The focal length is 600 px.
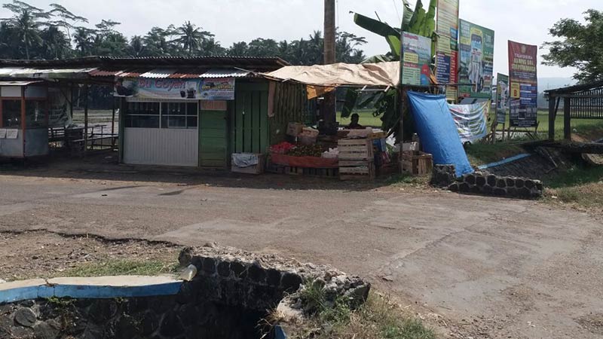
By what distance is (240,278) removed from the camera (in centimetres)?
652

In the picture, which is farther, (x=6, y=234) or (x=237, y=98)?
(x=237, y=98)

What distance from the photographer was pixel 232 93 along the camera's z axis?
15531 millimetres

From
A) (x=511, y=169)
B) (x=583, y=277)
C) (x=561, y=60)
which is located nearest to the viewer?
(x=583, y=277)

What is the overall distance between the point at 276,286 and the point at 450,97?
15.4m

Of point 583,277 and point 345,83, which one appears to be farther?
point 345,83

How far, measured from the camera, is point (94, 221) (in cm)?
939

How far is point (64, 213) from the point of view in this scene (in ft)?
33.1

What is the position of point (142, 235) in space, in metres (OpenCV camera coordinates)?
(-2.25, 0.94, 8.45)

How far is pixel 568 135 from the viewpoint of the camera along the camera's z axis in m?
18.8

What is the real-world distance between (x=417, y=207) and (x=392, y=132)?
637cm

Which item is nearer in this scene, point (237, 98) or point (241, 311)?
point (241, 311)

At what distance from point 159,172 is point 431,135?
734cm

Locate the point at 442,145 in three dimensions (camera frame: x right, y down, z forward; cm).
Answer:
(346, -60, 1459)

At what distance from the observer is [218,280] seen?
6648 millimetres

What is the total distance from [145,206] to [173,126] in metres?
6.39

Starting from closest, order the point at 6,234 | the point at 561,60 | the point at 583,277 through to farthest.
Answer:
the point at 583,277, the point at 6,234, the point at 561,60

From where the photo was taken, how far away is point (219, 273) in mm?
6621

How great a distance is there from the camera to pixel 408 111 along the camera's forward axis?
55.0ft

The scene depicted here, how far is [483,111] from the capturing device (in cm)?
2123

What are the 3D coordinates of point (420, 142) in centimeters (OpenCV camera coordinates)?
(297, -68, 1483)

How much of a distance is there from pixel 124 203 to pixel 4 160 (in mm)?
8429

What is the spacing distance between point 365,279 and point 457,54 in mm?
15394
